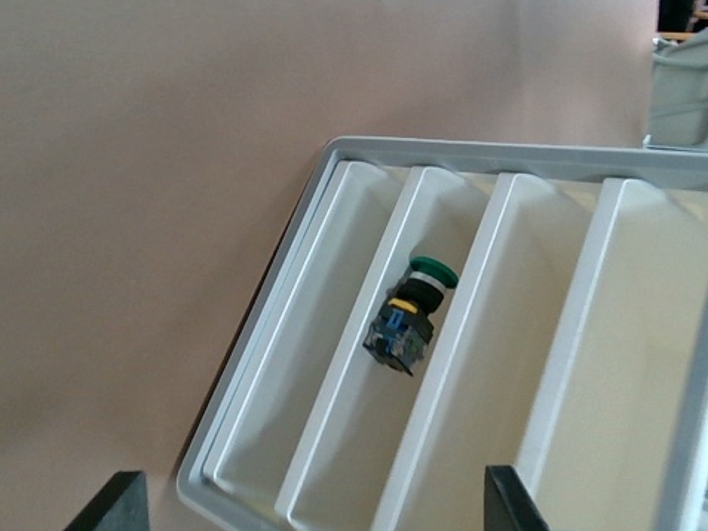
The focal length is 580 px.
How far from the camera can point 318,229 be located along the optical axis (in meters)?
0.420

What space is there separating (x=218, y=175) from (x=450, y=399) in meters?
0.202

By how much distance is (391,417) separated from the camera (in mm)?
388

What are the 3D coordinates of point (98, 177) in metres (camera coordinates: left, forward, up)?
(0.137, 0.308, 0.048)

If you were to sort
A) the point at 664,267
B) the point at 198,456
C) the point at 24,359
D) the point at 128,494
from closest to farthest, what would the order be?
the point at 128,494
the point at 24,359
the point at 664,267
the point at 198,456

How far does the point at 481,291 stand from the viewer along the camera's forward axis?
352 mm

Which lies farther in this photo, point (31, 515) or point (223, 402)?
point (223, 402)

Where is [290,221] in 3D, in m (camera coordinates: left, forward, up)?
(0.048, 0.436, 0.033)

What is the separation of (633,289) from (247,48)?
280 mm

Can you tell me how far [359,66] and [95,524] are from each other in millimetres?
412

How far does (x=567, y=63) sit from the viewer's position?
865 mm

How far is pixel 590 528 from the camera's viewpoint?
0.291 metres

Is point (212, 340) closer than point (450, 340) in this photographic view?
No

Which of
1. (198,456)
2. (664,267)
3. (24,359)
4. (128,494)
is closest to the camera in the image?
(128,494)

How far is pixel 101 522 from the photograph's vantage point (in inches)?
4.87

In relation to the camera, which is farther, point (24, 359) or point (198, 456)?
point (198, 456)

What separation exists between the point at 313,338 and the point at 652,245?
0.768 ft

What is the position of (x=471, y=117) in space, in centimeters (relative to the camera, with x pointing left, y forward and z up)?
(-13.2, 64.5, 16.6)

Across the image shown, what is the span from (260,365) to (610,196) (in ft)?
0.812

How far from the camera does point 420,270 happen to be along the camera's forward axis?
404 millimetres

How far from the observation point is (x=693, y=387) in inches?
11.04

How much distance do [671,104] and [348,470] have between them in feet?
6.260

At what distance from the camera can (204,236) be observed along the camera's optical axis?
0.373 meters
